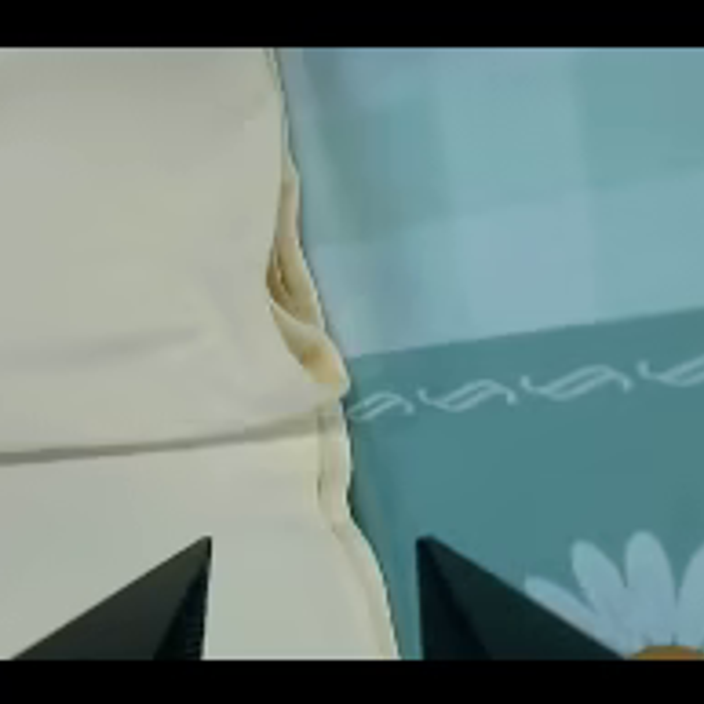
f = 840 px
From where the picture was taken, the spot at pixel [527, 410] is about 28.0 cm away.
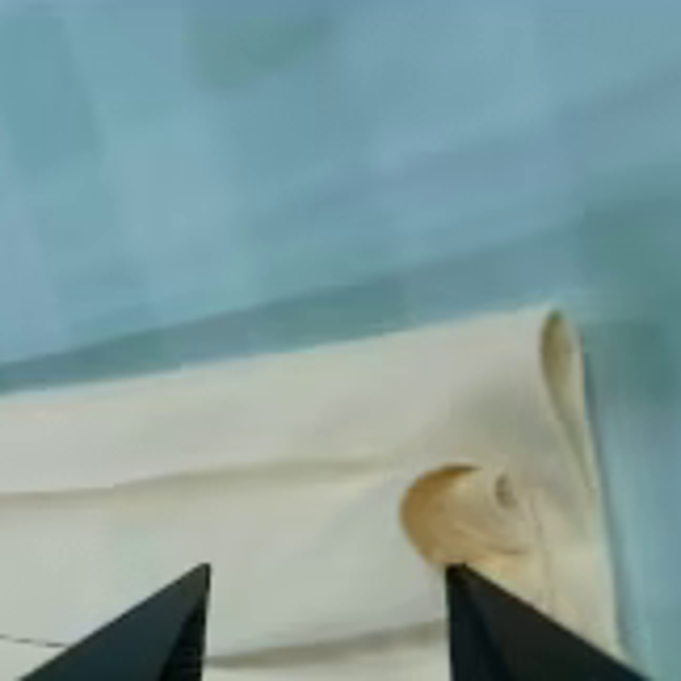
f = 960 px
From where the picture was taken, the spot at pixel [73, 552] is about 32.0 cm away.
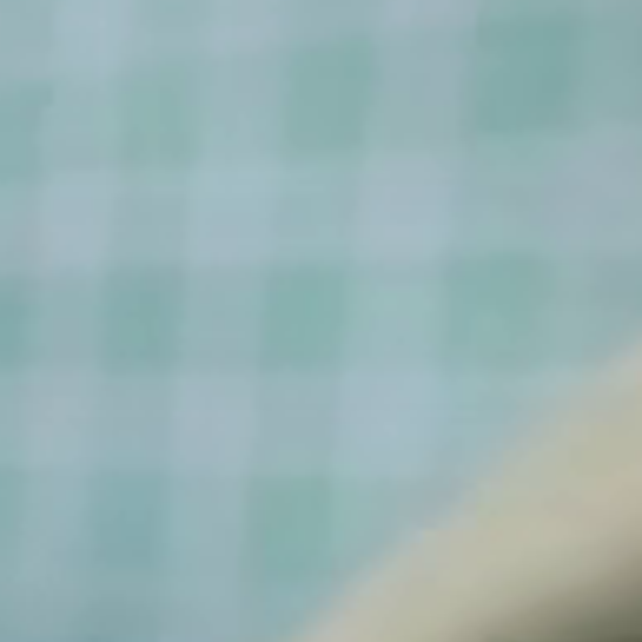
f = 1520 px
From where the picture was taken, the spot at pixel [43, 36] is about 65.9 cm away.
